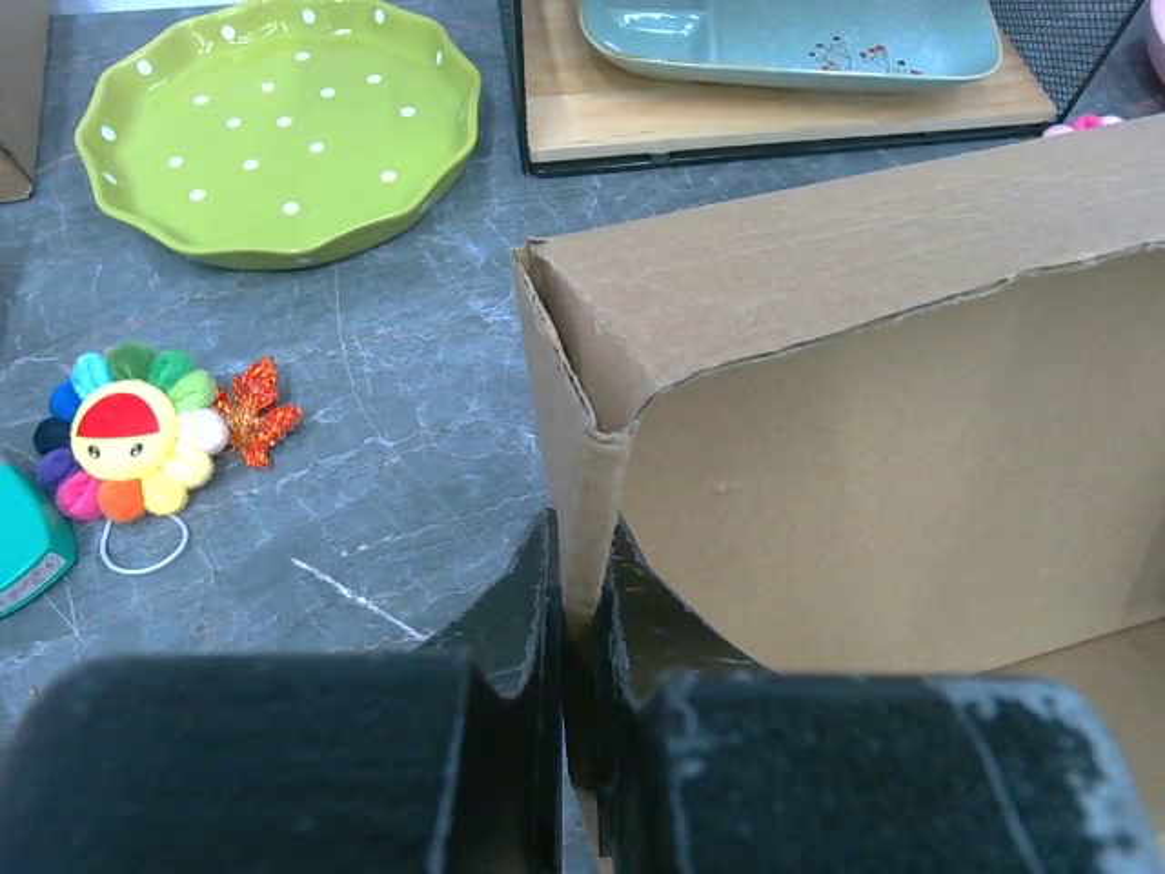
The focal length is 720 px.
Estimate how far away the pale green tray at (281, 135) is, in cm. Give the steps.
True size ≈ 19.1 cm
Opposite edges: (75, 134), (477, 134)
Size in the image = 477 − 75 = 402 px
Distance from the camera = focal length × true size ÷ size in the image = 720 × 19.1 ÷ 402 = 34.2 cm
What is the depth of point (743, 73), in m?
0.350
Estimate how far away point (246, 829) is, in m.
0.030
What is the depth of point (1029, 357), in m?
0.172
